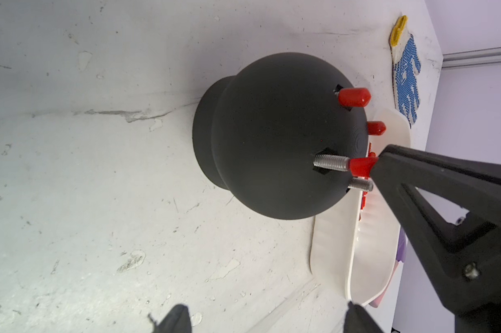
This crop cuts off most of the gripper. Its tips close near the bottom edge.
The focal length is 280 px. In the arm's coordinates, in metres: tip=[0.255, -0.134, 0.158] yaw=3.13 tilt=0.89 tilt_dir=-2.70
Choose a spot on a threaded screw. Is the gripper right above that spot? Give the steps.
Threaded screw: pixel (330, 162)
Where the gripper would land: (120, 225)
Offset right in the picture ≈ 0.075 m
Offset up in the picture ≈ 0.043 m
Picture right, in the arm's axes = (cos(yaw), sin(yaw)) = (cos(3.13), sin(3.13)) = (-1.000, 0.012)
Picture up, in the arm's axes = (-sin(yaw), cos(yaw)) = (-0.012, -1.000)
Move = offset right * picture right + offset up * picture up = 0.075 * (-1.000, 0.012) + 0.043 * (-0.012, -1.000) = (-0.076, -0.042) m
Target = tip + move = (0.255, -0.134) + (-0.076, -0.042) = (0.179, -0.176) m
Distance to move = sqrt((-0.076)^2 + (-0.042)^2) = 0.087 m
Lined up (within 0.02 m)? 0.087 >= 0.02, so no
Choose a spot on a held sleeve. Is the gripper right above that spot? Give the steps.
Held sleeve: pixel (360, 167)
Where the gripper would land: (120, 225)
Offset right in the picture ≈ 0.079 m
Offset up in the picture ≈ 0.042 m
Picture right, in the arm's axes = (cos(yaw), sin(yaw)) = (cos(3.13), sin(3.13)) = (-1.000, 0.012)
Picture up, in the arm's axes = (-sin(yaw), cos(yaw)) = (-0.012, -1.000)
Move = offset right * picture right + offset up * picture up = 0.079 * (-1.000, 0.012) + 0.042 * (-0.012, -1.000) = (-0.080, -0.041) m
Target = tip + move = (0.255, -0.134) + (-0.080, -0.041) = (0.175, -0.175) m
Distance to move = sqrt((-0.080)^2 + (-0.041)^2) = 0.090 m
Lined up (within 0.02 m)? 0.090 >= 0.02, so no
